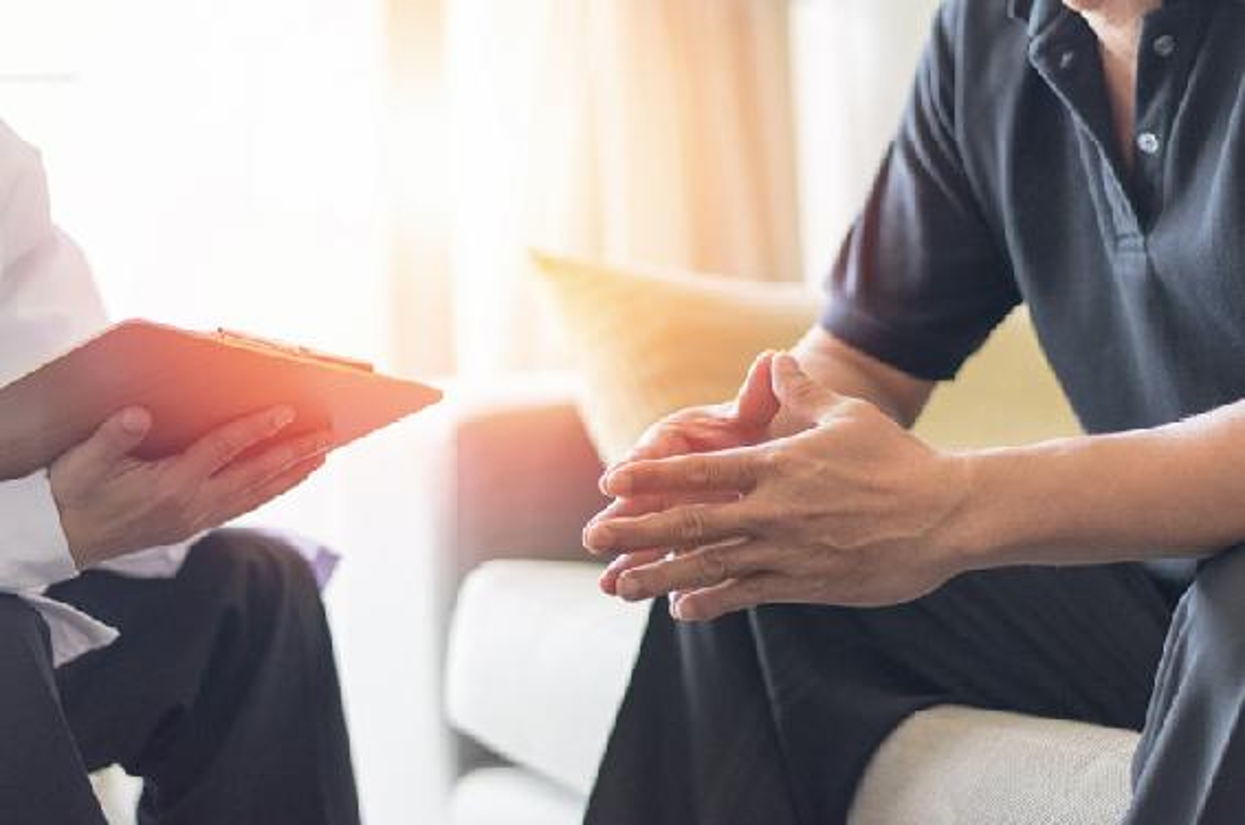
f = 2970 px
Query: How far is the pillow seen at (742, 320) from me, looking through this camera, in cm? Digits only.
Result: 231
